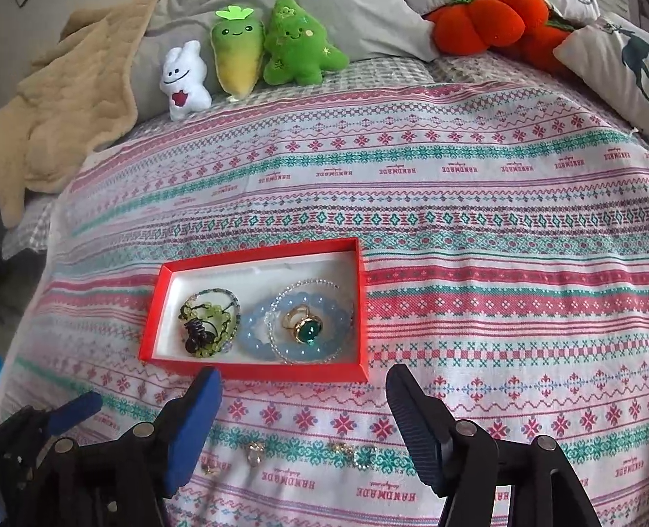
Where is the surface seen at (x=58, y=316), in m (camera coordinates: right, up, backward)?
(-0.381, -0.066, -0.300)

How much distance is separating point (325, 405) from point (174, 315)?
151 mm

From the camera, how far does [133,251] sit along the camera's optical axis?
0.327 m

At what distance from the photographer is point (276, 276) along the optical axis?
0.767 feet

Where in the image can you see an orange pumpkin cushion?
(488, 15)

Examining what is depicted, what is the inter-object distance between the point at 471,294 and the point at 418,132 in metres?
0.208

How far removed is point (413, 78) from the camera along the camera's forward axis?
1.538ft

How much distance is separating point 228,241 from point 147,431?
0.828ft

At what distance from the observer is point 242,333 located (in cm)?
21.1

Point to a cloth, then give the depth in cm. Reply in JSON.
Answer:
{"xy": [254, 451], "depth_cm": 18.8}

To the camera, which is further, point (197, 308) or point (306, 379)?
point (197, 308)

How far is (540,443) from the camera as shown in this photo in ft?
0.199

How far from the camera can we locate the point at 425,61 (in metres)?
0.567

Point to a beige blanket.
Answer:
(65, 102)

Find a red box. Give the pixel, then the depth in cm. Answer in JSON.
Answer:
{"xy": [254, 370], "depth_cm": 19.0}

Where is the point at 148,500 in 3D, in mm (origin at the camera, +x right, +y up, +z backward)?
(-38, -51, -41)

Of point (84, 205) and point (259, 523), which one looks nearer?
point (259, 523)

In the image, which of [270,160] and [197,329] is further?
[270,160]

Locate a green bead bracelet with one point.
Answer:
[208, 320]

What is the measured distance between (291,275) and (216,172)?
24.3 centimetres

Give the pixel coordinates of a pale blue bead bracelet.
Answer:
(303, 322)

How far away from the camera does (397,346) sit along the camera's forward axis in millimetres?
215

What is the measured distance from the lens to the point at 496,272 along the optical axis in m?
0.224
